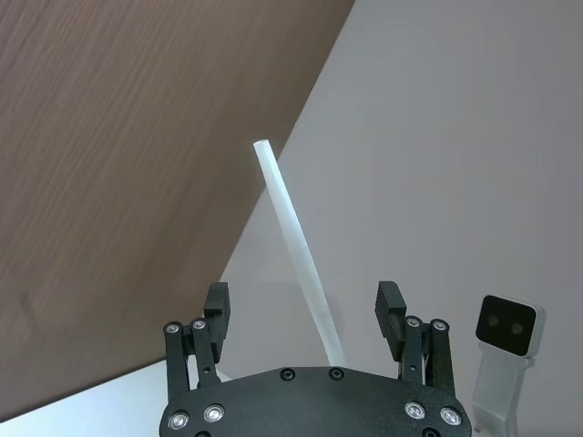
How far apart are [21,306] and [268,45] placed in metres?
0.49

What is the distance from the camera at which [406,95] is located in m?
0.74

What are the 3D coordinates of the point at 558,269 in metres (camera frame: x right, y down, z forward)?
(0.472, 0.086, 0.624)

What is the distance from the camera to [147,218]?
48.9 centimetres

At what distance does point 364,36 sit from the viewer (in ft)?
2.57

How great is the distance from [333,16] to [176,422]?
2.654 feet

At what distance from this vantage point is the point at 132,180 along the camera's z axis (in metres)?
0.43

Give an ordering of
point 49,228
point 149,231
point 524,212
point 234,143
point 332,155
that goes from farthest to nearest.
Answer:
point 332,155 > point 524,212 > point 234,143 > point 149,231 > point 49,228

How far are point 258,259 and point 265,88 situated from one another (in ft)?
1.18

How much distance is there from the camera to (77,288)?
1.407ft

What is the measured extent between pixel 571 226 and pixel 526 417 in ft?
1.13

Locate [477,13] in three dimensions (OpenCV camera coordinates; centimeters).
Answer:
(37.2, -41.2, 70.5)

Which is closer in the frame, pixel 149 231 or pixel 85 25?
pixel 85 25

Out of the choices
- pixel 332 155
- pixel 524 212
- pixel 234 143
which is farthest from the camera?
pixel 332 155

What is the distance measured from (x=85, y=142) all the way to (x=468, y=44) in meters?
0.72

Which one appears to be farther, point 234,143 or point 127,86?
point 234,143

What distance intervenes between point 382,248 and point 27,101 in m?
0.63

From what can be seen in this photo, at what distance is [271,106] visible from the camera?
673mm

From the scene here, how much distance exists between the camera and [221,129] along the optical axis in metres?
0.56

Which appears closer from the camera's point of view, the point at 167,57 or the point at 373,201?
the point at 167,57

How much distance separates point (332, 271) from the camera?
2.499ft

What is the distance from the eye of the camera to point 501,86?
680 mm

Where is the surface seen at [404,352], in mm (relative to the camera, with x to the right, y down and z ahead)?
(48, 56, 151)
